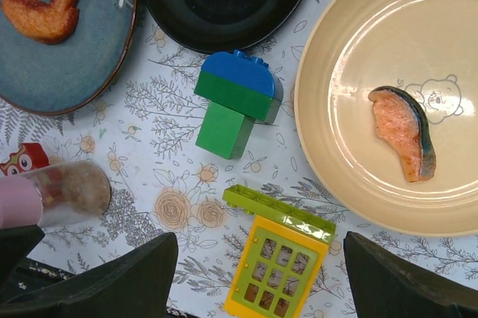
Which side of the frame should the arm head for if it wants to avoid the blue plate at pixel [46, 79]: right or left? Right
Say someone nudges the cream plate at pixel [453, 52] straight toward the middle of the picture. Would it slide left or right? Left
